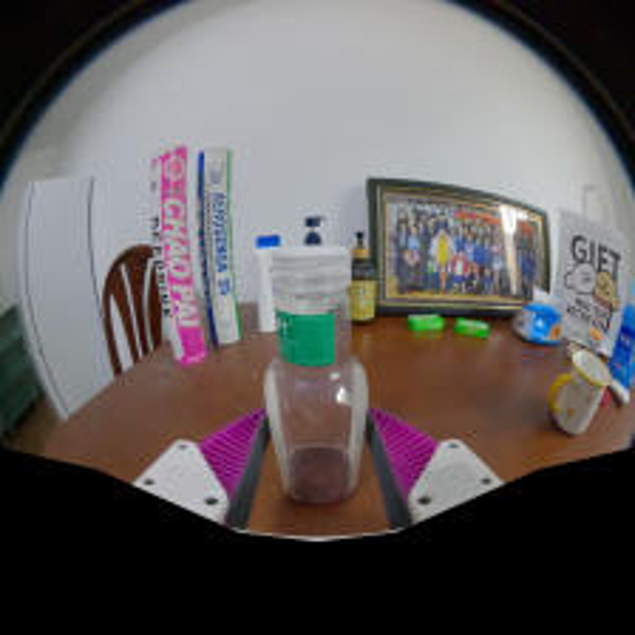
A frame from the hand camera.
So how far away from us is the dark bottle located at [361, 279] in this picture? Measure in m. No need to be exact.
0.52
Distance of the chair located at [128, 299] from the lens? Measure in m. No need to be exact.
0.71
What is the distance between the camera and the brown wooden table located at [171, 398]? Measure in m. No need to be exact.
0.31
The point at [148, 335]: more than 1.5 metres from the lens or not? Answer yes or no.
No
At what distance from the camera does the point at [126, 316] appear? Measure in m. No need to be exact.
0.72
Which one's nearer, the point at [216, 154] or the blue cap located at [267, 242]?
point at [216, 154]
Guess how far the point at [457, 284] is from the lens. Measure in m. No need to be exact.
0.57
